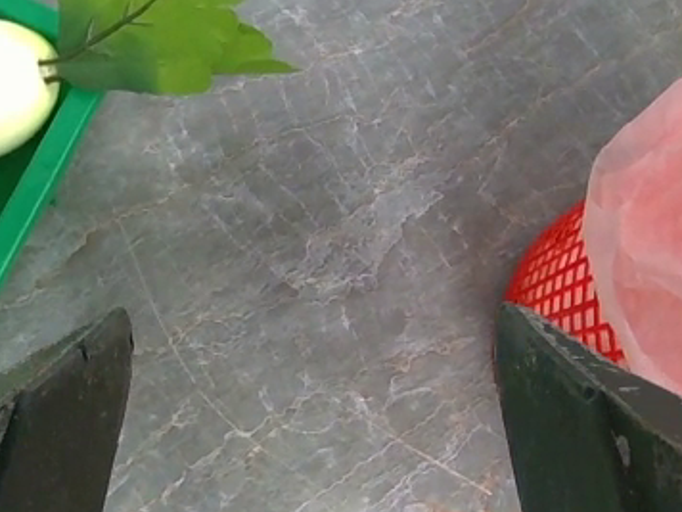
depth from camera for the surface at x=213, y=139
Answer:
14.5 inches
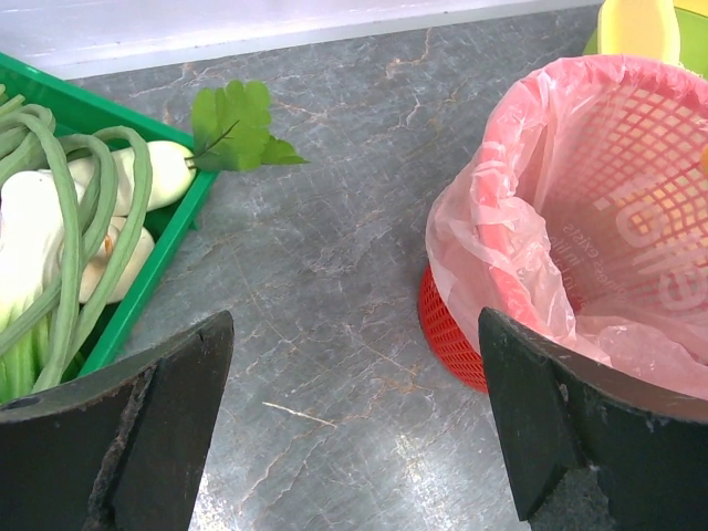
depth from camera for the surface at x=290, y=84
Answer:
19.2 inches
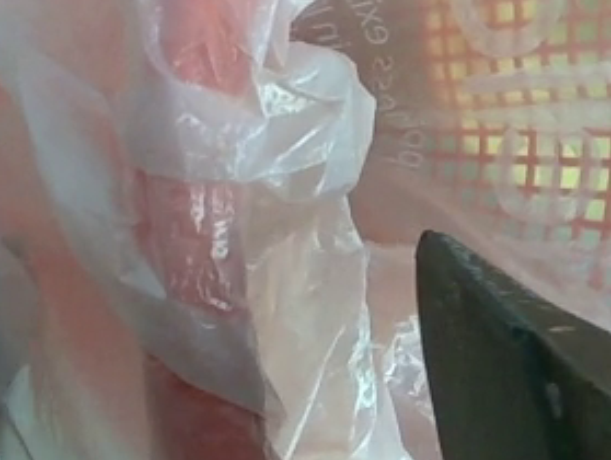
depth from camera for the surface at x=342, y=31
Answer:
13.1 inches
